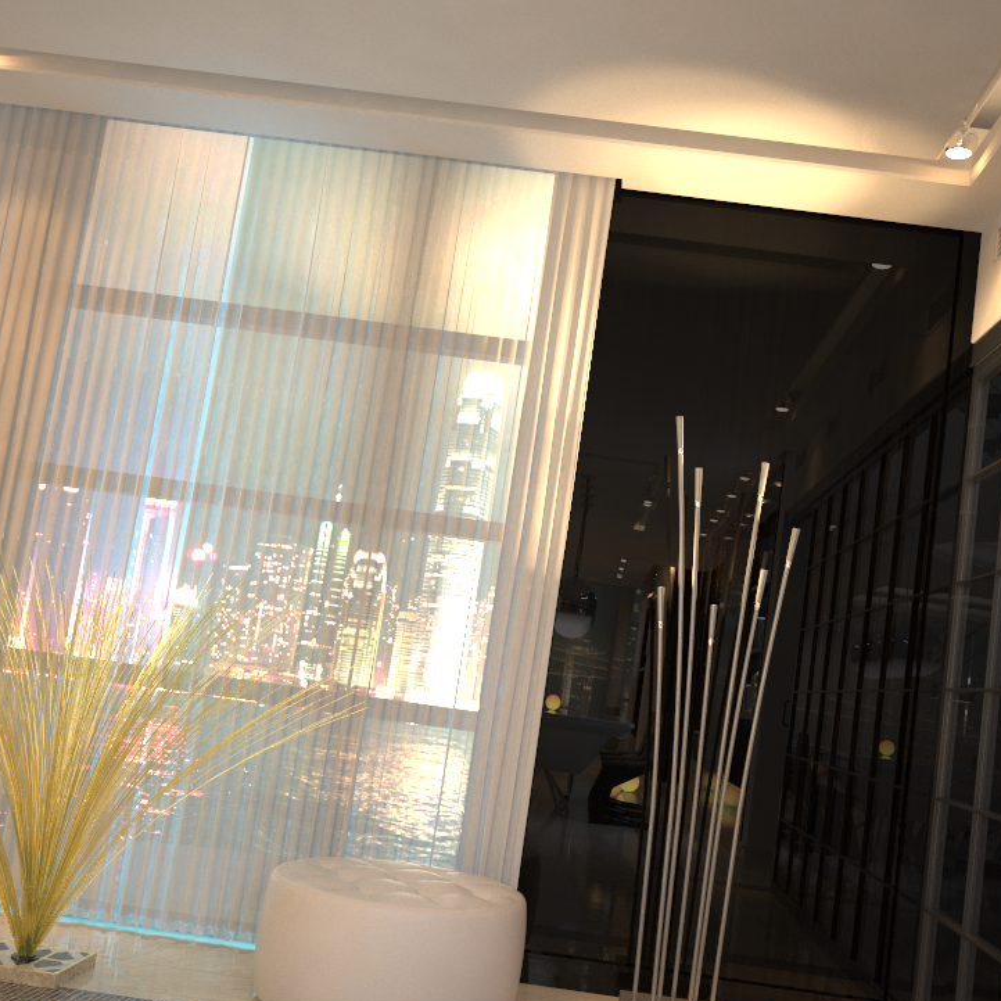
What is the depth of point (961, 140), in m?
3.649
